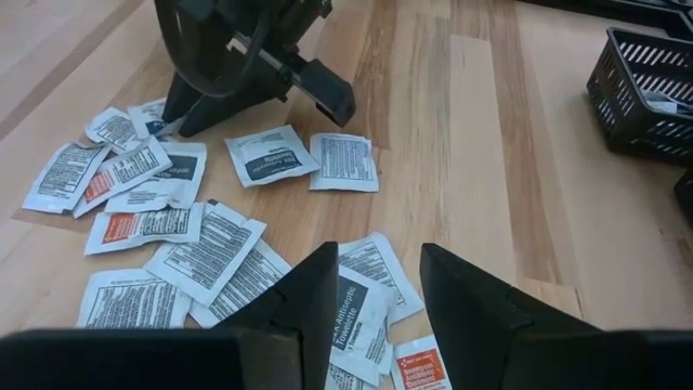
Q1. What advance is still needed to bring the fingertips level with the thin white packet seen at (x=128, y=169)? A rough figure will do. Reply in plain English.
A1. Approximately 12 cm.

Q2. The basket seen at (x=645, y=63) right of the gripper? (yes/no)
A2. Yes

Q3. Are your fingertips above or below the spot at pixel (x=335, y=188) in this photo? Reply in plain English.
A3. In the photo, the fingertips are below the spot at pixel (x=335, y=188).

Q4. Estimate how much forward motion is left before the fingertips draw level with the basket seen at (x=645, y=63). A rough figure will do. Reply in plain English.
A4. 25 cm along the approach axis.

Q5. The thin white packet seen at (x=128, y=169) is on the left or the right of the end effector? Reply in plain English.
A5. That's left.

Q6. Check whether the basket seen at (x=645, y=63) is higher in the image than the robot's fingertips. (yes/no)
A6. Yes.

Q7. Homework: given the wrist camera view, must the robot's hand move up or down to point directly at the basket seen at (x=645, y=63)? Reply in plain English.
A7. Up, toward the basket seen at (x=645, y=63).

